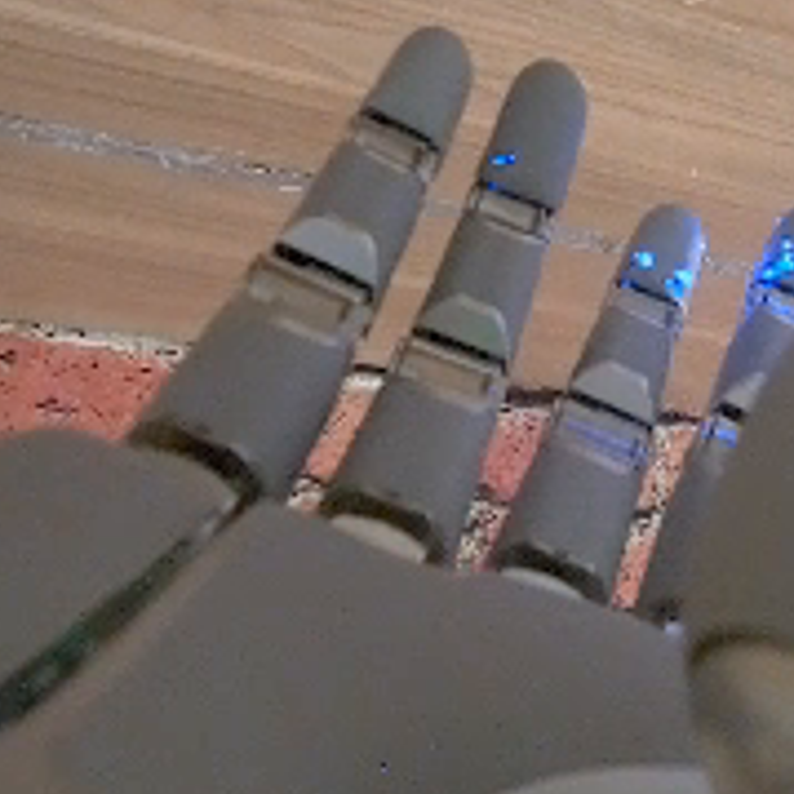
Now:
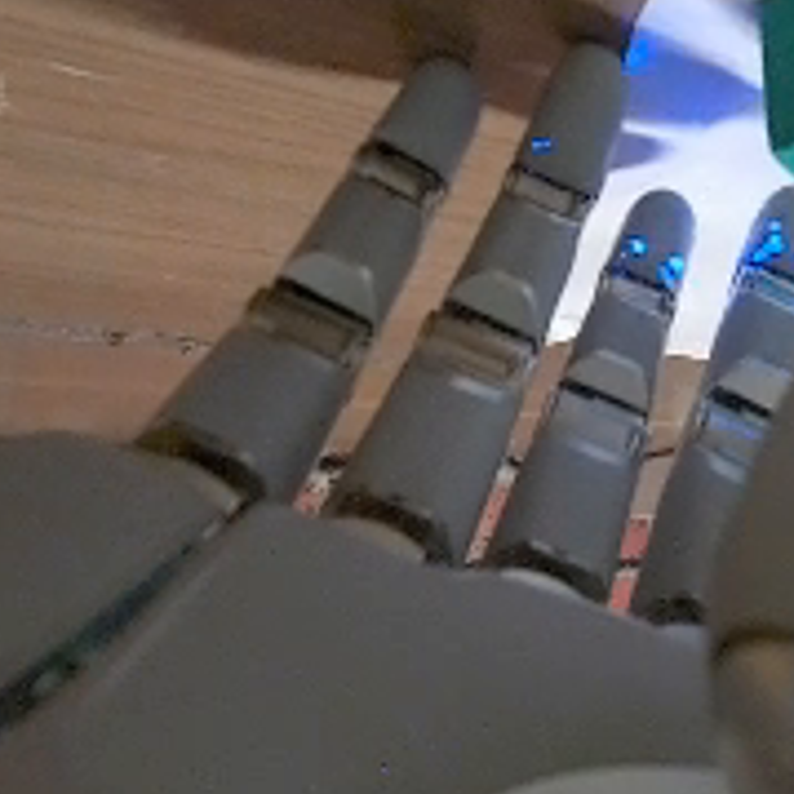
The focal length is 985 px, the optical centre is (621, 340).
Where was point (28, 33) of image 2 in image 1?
out of view
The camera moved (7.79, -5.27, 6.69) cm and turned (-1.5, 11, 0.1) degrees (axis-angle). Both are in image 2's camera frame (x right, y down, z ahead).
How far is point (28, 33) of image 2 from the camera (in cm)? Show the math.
Match in image 1: out of view, so can't triangulate
Estimated depth ≈ 15.4 cm
